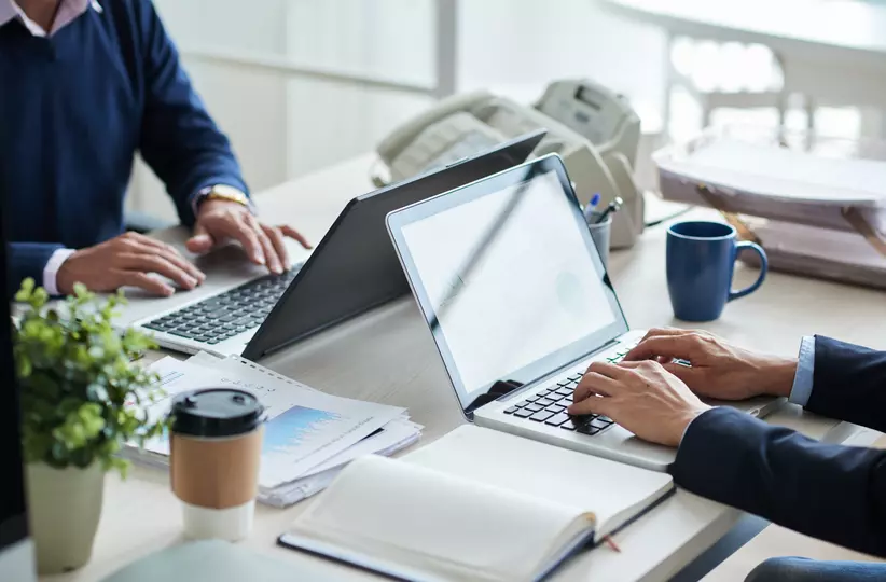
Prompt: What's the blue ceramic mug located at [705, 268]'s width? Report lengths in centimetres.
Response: 10 centimetres

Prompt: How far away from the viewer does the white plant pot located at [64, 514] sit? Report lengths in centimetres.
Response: 132 centimetres

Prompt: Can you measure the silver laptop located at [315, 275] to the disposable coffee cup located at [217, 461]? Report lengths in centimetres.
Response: 38 centimetres

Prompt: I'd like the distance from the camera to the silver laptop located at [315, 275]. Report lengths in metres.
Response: 1.70 metres

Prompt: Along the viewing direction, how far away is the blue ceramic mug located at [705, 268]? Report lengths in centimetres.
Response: 184 centimetres

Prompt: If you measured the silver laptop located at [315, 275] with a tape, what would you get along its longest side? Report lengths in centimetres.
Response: 43 centimetres

